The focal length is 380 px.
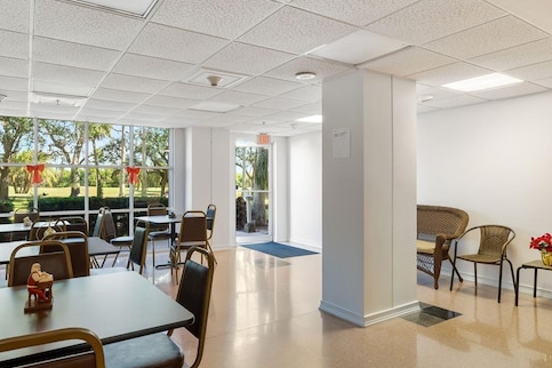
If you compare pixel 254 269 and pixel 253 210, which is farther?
pixel 253 210

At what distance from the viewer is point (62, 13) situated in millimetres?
2348

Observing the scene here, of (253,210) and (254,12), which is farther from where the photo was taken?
(253,210)

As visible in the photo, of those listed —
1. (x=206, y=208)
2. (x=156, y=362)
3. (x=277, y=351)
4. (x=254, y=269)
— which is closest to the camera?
(x=156, y=362)

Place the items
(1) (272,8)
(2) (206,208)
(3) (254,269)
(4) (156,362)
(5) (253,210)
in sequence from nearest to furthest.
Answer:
1. (4) (156,362)
2. (1) (272,8)
3. (3) (254,269)
4. (2) (206,208)
5. (5) (253,210)

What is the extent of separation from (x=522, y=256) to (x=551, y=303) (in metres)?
0.66

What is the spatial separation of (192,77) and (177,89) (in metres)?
0.59

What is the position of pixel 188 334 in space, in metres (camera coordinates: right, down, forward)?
(-0.80, 1.35, 3.34)

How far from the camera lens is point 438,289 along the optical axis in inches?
200

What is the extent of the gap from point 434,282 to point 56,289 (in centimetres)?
462

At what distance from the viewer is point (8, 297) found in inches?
74.3

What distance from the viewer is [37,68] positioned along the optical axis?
341 centimetres

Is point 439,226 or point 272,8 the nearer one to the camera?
point 272,8

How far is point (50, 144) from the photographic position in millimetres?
6556

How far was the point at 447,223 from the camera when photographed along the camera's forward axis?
5.60m

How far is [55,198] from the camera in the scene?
21.7 feet

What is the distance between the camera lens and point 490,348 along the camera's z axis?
130 inches

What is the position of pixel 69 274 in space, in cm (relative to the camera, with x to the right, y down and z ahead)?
(-140, 62, 245)

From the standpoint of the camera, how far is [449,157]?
5.81 meters

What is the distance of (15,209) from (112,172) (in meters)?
1.78

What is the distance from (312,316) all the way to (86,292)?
2535 mm

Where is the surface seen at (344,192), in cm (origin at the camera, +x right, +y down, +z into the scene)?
(68, 9, 388)

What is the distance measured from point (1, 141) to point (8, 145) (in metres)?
0.12
